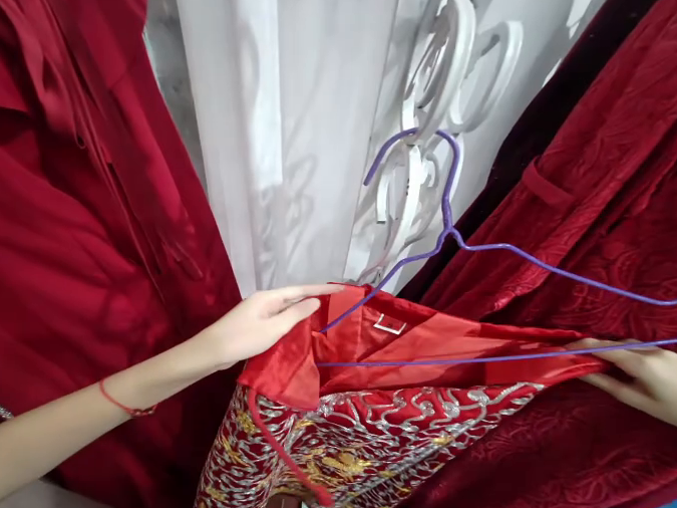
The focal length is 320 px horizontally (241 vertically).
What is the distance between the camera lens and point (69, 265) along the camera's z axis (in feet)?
0.905

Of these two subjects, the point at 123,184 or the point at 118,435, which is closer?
the point at 123,184

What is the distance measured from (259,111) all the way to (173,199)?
0.208m

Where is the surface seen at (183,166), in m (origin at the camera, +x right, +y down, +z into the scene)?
(-0.209, -0.153, 0.421)

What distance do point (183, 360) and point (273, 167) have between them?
0.453 meters

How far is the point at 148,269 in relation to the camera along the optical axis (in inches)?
13.99

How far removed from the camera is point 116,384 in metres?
0.186

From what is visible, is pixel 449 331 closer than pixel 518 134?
Yes

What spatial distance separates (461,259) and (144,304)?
460 millimetres

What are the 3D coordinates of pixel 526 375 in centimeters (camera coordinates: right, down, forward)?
(17.5, 15.4, 30.6)

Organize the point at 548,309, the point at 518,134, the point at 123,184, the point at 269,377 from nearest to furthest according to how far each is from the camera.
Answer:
the point at 269,377
the point at 123,184
the point at 548,309
the point at 518,134

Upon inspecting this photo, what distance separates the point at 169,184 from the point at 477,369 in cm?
47.3

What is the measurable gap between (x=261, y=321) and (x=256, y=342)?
20 millimetres

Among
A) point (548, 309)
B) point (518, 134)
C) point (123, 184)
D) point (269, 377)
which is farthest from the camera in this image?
point (518, 134)

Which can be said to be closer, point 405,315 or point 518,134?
point 405,315

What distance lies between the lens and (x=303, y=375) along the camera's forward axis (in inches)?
9.07

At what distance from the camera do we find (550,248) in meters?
0.319

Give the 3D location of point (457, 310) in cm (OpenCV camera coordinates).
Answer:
(15.7, 10.5, 44.3)

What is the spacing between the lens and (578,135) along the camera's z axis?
1.251 feet

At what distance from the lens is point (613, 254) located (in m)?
0.325

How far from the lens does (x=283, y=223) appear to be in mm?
655

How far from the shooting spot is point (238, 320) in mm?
219

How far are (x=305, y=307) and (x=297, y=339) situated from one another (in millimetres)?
37
